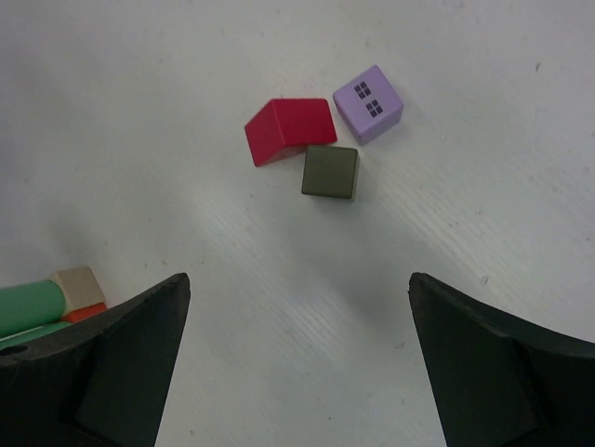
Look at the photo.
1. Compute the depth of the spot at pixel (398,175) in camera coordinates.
About 22.7 cm.
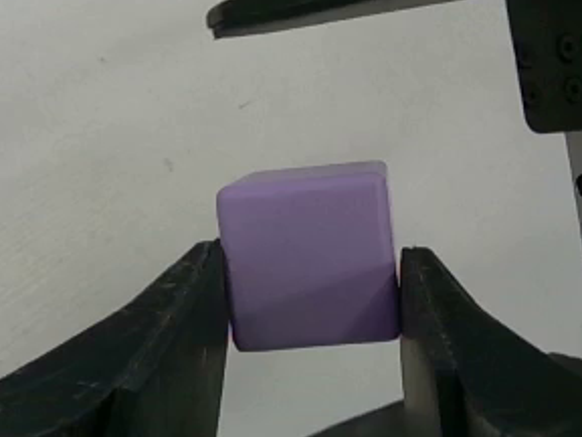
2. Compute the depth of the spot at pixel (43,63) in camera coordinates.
About 40.3 cm.
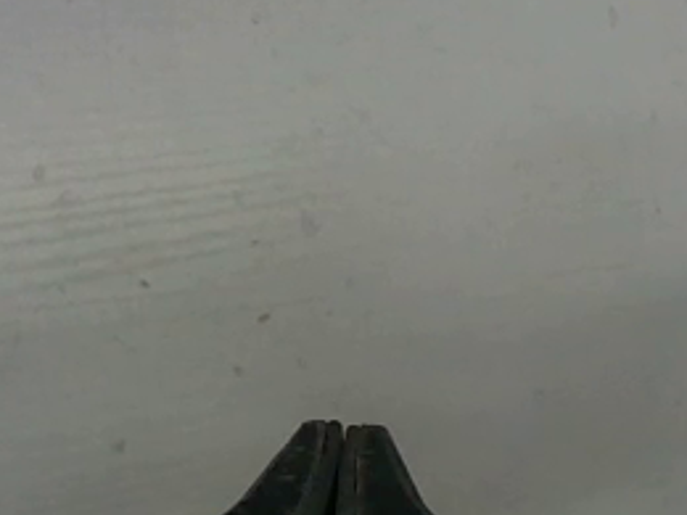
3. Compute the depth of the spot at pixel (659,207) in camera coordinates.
About 35.1 cm.
